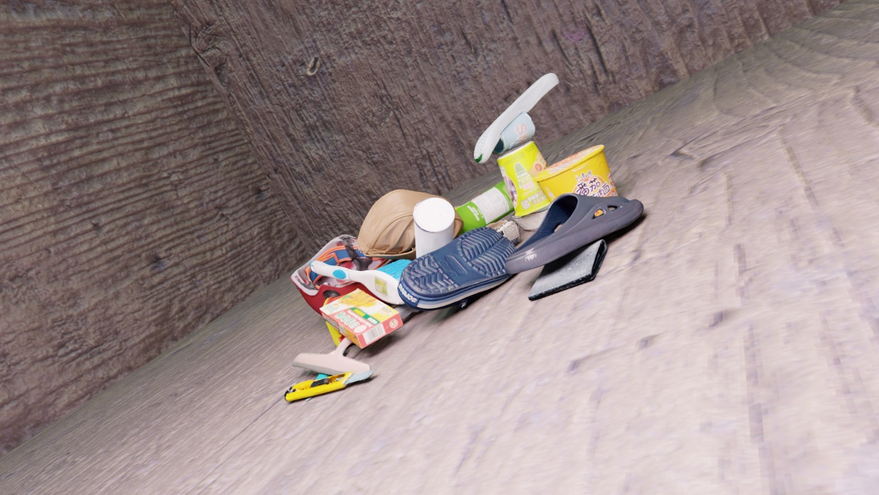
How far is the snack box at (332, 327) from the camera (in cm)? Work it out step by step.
Opposite edges: (333, 290), (334, 345)
Real size parallel to the image plane ≈ 9.9 cm
Size in the image = sqrt((334 - 333)^2 + (345 - 290)^2) = 55 px
Focal length ≈ 630 px
Depth = focal length * real size / size in the image = 630 * 9.9 / 55 = 113.4 cm
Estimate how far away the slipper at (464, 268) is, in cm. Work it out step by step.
Opposite edges: (399, 295), (515, 244)
Real size parallel to the image plane ≈ 20.3 cm
Size in the image = sqrt((515 - 399)^2 + (295 - 244)^2) = 127 px
Depth = focal length * real size / size in the image = 630 * 20.3 / 127 = 100.7 cm
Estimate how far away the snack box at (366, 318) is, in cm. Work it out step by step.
Opposite edges: (327, 300), (379, 339)
Real size parallel to the image plane ≈ 10.6 cm
Size in the image = sqrt((379 - 327)^2 + (339 - 300)^2) = 65 px
Depth = focal length * real size / size in the image = 630 * 10.6 / 65 = 102.7 cm
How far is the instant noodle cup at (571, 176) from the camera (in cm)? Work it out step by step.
Opposite edges: (534, 180), (606, 159)
Real size parallel to the image plane ≈ 13.5 cm
Size in the image = sqrt((606 - 534)^2 + (180 - 159)^2) = 75 px
Depth = focal length * real size / size in the image = 630 * 13.5 / 75 = 113.4 cm
